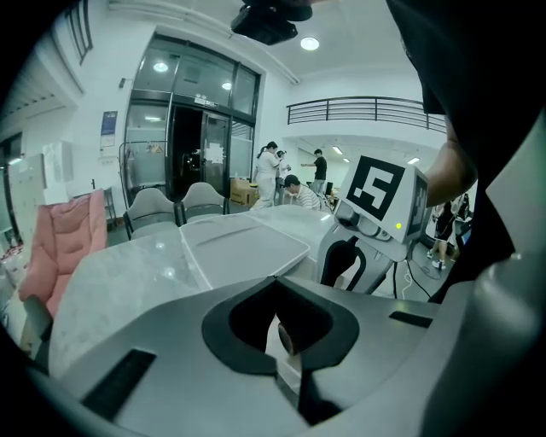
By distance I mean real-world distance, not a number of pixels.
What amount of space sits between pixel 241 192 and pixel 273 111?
11.044 ft

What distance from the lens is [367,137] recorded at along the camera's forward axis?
10.349ft

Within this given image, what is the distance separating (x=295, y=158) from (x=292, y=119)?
1.868 meters

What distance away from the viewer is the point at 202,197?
1449mm

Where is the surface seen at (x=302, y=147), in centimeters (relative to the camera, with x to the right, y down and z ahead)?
(144.8, -353.7, 625.5)

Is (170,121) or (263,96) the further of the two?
(263,96)

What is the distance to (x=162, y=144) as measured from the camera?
214.0 cm

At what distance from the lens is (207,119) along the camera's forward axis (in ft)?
9.179

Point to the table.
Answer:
[129, 274]

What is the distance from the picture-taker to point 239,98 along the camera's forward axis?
10.721 ft

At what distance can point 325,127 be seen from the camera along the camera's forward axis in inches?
149.22

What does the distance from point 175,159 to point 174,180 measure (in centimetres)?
52.9

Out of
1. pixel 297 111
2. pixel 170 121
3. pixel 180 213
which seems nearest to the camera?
pixel 180 213

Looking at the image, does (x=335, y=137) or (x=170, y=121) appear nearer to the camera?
(x=170, y=121)

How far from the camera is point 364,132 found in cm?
305.2

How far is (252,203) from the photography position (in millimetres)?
3893

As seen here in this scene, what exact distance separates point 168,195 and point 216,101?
2.952m

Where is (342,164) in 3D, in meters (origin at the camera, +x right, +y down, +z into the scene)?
(4.004, -2.969, 6.846)
